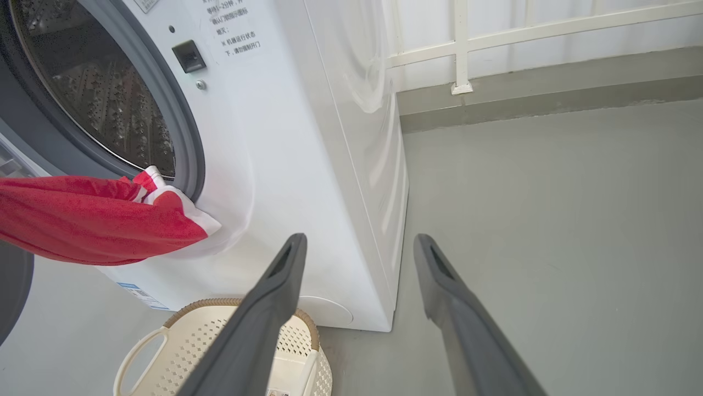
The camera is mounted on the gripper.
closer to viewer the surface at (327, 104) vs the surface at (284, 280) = surface at (284, 280)
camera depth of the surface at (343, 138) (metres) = 0.28
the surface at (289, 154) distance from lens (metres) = 0.25
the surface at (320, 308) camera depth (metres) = 0.45
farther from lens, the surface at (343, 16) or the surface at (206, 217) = surface at (206, 217)
